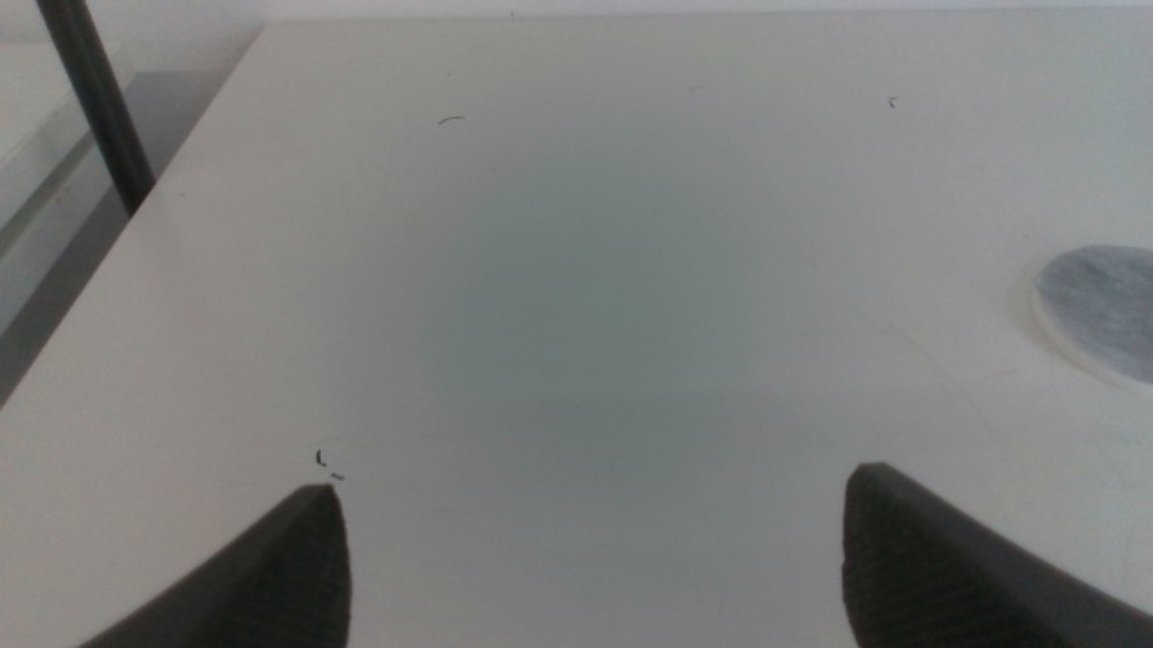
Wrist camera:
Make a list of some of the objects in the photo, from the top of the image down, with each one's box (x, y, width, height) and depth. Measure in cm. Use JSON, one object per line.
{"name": "black pole", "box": [38, 0, 117, 214], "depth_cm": 35.5}
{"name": "gray round disc", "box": [1034, 245, 119, 138], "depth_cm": 31.8}

